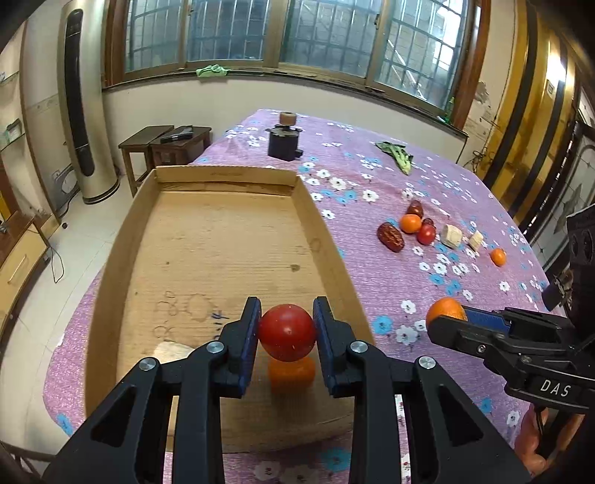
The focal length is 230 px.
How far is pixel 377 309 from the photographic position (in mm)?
217

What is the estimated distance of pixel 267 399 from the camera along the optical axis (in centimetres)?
13.9

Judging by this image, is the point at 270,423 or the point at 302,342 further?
the point at 270,423

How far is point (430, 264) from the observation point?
27.6 cm

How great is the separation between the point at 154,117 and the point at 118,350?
5.749 feet

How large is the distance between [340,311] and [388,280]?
86 mm

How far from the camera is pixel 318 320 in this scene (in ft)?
0.334

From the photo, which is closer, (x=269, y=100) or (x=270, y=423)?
(x=270, y=423)

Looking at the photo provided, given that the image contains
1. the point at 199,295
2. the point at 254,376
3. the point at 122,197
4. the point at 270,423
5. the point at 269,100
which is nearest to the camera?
the point at 270,423

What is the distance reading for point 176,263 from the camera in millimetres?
206

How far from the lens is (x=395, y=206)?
359mm

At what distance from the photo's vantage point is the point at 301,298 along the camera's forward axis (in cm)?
21.1

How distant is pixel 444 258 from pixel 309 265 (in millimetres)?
219

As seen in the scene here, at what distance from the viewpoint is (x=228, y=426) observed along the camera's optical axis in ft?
0.388

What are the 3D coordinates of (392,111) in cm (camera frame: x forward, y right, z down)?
(113.7, 66.2, -82.3)

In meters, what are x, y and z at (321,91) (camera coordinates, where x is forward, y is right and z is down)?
(1.137, 0.212, -0.907)

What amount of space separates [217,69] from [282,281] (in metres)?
1.432

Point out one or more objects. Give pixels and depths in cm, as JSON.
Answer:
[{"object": "black holder", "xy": [285, 143], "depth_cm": 39.7}, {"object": "orange", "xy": [292, 374], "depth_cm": 13.4}, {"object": "pale chunk", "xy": [171, 350], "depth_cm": 12.7}, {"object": "cardboard tray", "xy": [208, 238], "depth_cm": 23.8}, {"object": "red tomato", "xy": [287, 331], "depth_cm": 9.6}]
